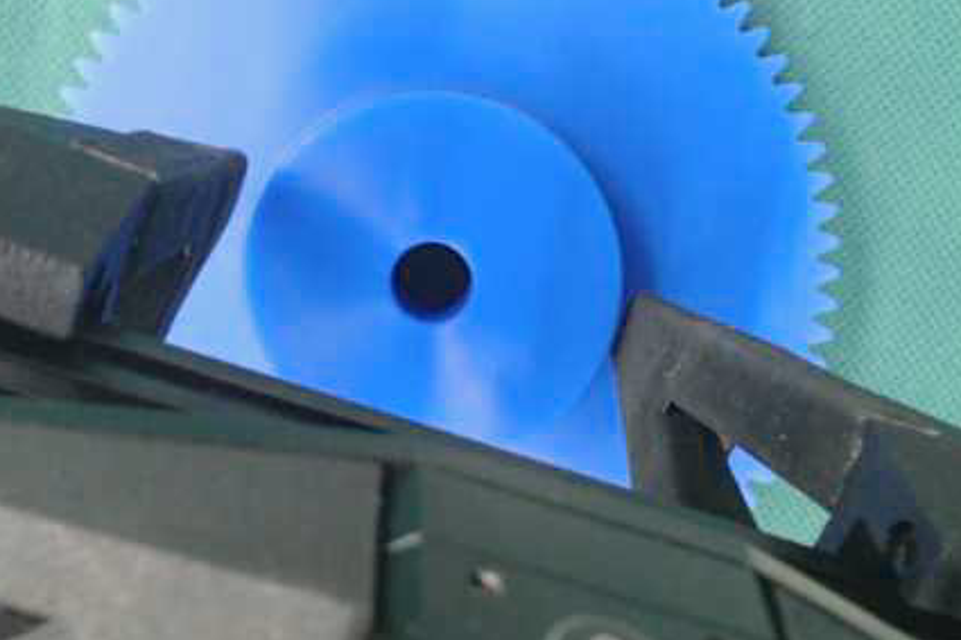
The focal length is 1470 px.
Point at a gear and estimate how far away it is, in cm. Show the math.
Pixel: (487, 195)
Opposite edges: (113, 30), (821, 253)
Apparent span = sqrt((821 - 113)^2 + (253 - 30)^2) = 742 px
True span ≈ 9.7 cm
Depth = focal length * true span / apparent span = 1470 * 9.7 / 742 = 19.2 cm
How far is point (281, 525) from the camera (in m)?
0.095
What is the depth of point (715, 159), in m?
0.188
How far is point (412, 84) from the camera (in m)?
0.187
